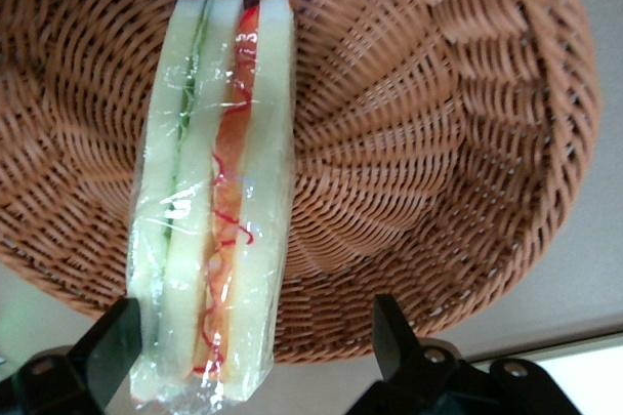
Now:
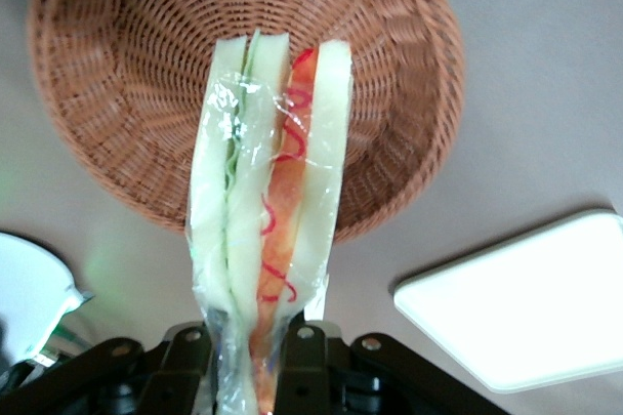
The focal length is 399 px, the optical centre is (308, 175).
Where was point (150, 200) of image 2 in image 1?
[78, 286]
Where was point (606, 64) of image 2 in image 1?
out of view
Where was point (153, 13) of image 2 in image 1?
[104, 24]
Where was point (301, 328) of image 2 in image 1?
on the gripper
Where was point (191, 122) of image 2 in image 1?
hidden
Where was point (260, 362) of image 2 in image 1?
out of view
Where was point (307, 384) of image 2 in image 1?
on the gripper
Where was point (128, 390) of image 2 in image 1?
on the gripper
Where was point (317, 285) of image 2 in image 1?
moved
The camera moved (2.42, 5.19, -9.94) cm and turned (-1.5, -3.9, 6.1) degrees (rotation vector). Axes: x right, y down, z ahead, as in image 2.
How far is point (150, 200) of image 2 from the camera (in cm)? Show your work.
In image 1: (78, 286)
Lens distortion: small
Without the rotation = (78, 286) rotated by (1.5, 3.9, -6.1) degrees = (126, 293)
Shift in y = 293 - 200 = 93 px
Pixels from centre = 293 - 175 = 118 px
Depth = (focal length × move down - pixels from centre × move ahead) / shift = (399 × 5.19 - 118 × (-9.94)) / 93 = (2070.81 - (-1172.92)) / 93 = 3243.73 / 93 = 34.9 cm
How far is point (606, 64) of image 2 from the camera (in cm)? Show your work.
In image 1: out of view, so can't triangulate
Estimated depth ≈ 30.2 cm
